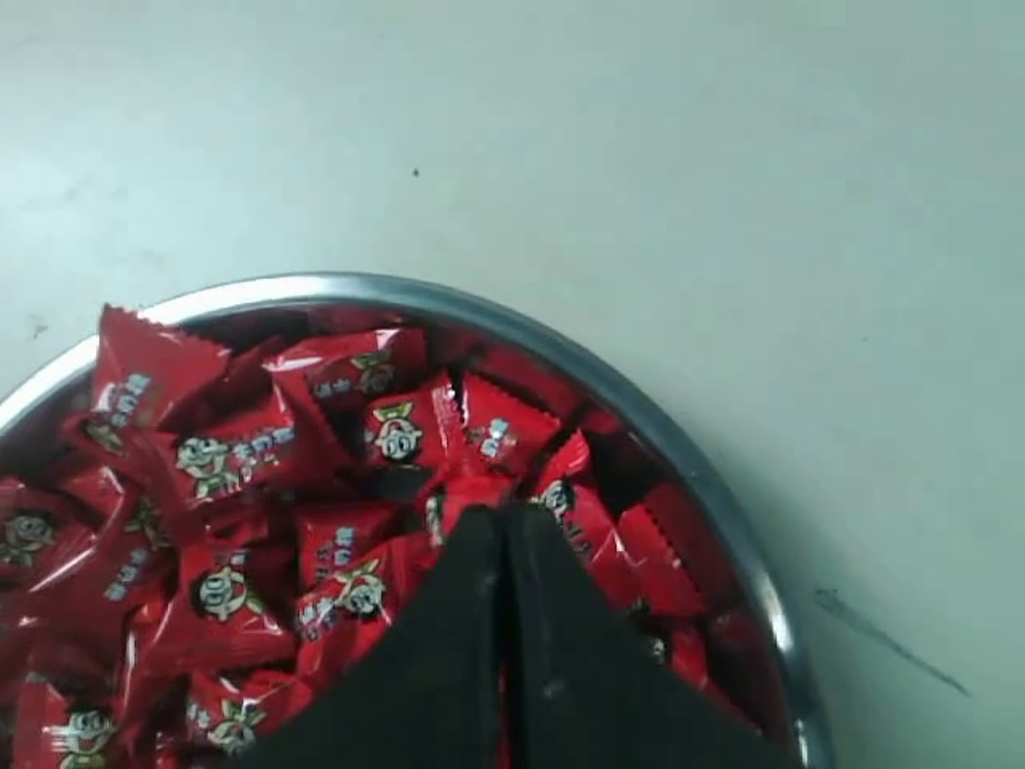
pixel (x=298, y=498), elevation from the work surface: 0.02m
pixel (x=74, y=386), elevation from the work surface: 0.04m
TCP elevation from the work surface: 0.10m
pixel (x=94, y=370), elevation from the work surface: 0.04m
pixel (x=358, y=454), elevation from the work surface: 0.02m
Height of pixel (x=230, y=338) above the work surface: 0.03m
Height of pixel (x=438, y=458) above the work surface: 0.02m
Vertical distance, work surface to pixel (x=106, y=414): 0.05m
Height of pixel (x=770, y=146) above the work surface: 0.00m
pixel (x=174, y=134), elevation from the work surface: 0.00m
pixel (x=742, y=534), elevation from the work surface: 0.04m
